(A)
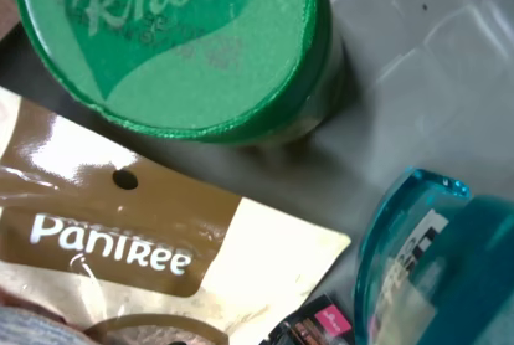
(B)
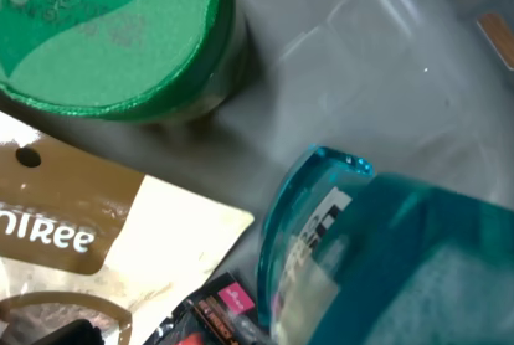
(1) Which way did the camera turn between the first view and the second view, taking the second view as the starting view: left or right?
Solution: left
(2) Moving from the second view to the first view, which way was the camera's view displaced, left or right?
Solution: left
